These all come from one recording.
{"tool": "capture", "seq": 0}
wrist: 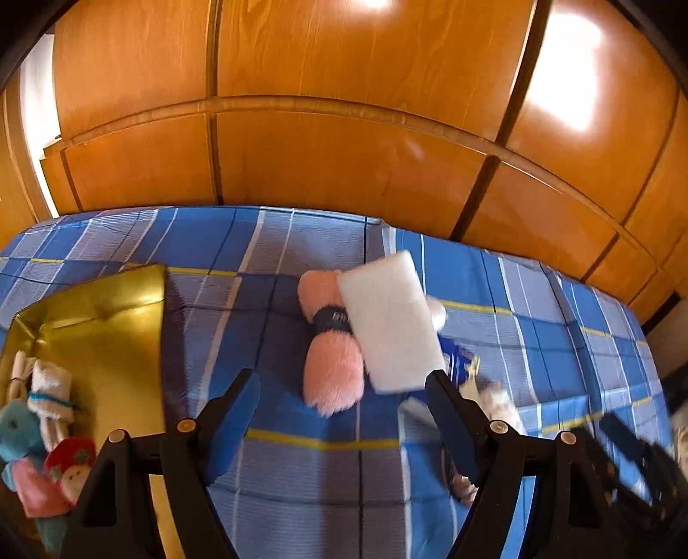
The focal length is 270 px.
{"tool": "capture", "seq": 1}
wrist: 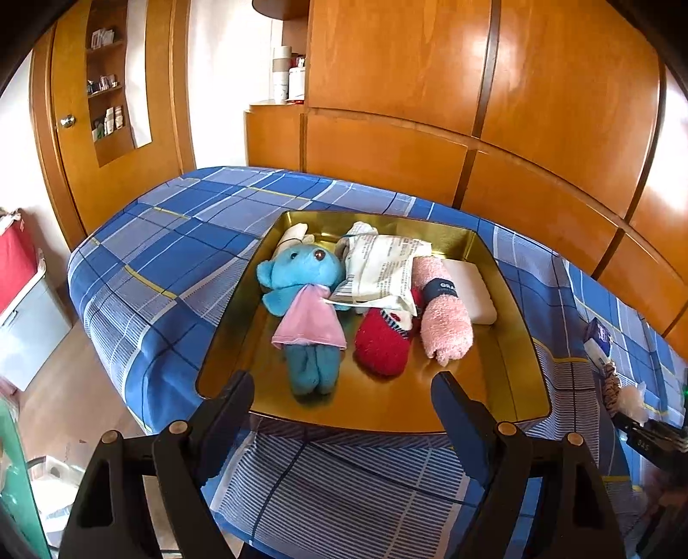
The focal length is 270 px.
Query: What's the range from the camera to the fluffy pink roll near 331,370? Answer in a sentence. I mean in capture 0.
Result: The fluffy pink roll near 331,370 appears at a camera distance of 175mm.
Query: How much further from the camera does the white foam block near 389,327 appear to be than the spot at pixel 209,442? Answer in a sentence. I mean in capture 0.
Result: The depth of the white foam block near 389,327 exceeds that of the spot at pixel 209,442 by 112mm.
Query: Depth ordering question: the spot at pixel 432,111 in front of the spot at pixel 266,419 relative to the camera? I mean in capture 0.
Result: no
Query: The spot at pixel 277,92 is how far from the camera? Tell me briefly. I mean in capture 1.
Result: The spot at pixel 277,92 is at a depth of 734mm.
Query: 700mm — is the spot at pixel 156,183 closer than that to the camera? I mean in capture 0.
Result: yes
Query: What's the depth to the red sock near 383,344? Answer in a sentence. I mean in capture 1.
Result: The picture puts the red sock near 383,344 at a depth of 223mm.
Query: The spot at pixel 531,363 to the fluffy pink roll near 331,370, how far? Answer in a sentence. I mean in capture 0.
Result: The Euclidean distance from the spot at pixel 531,363 to the fluffy pink roll near 331,370 measures 245mm.
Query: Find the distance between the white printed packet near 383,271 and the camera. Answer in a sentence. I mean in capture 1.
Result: The white printed packet near 383,271 is at a depth of 226mm.
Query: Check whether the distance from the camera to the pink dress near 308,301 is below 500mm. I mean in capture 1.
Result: yes
